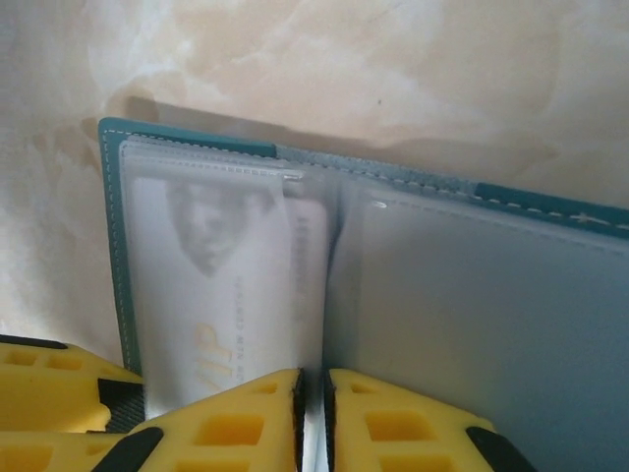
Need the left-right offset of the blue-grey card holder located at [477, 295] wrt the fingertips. Best guess: 0.028 metres to the right.
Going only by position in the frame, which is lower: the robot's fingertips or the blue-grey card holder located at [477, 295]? The robot's fingertips are lower in the frame.
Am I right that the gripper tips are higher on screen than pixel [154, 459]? Yes.
